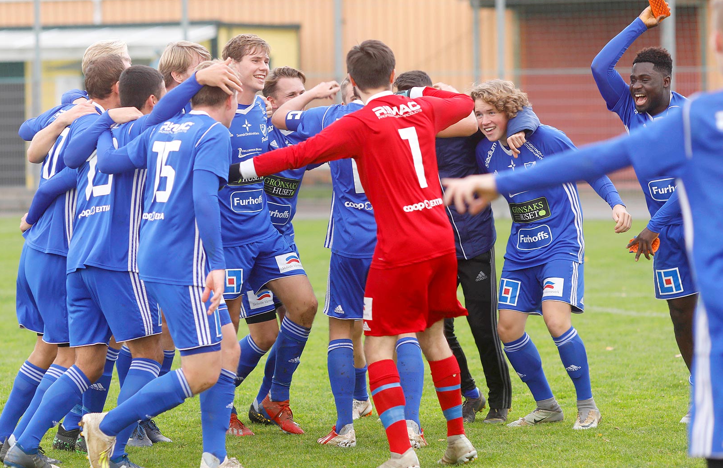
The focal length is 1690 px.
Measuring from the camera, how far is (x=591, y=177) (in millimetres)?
5658

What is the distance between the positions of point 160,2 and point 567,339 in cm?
3253

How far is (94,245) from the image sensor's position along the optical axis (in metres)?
8.69

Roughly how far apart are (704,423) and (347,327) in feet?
17.4

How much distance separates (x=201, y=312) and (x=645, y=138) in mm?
3114

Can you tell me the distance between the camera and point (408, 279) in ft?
27.7

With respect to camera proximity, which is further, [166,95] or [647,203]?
[647,203]

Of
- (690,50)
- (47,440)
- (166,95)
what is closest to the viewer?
(166,95)

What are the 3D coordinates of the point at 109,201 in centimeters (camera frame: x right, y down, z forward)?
(-132, -17, 883)

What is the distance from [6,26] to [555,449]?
35041mm

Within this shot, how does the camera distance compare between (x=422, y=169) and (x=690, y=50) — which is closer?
(x=422, y=169)

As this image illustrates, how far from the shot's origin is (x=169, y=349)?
426 inches

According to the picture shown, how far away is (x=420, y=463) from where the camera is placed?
29.4ft

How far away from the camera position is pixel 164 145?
8162 millimetres

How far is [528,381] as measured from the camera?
424 inches

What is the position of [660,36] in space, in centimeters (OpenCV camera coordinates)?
(636, -419, 3583)

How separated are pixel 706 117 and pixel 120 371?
5.76 meters

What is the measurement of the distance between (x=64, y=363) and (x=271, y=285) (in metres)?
1.64

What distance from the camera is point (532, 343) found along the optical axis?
10.6m

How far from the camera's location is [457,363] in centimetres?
895

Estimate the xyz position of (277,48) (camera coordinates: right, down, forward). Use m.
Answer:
(-1.98, -4.38, 39.84)

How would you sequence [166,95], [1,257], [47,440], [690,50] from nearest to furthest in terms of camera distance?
[166,95]
[47,440]
[1,257]
[690,50]
